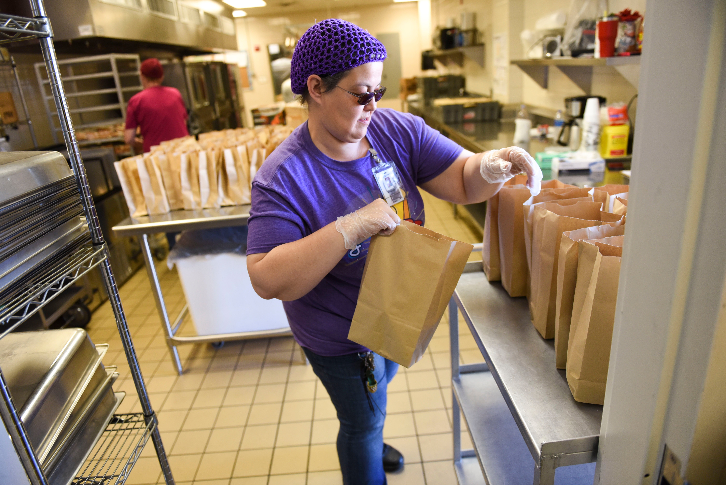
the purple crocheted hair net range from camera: 126.3 cm
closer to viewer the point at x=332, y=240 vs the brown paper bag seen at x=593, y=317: the brown paper bag seen at x=593, y=317
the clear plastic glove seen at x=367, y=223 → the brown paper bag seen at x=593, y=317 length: 49.6 cm
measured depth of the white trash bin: 269.2 cm
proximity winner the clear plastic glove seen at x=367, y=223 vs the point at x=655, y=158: the point at x=655, y=158
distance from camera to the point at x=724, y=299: 68.9 cm
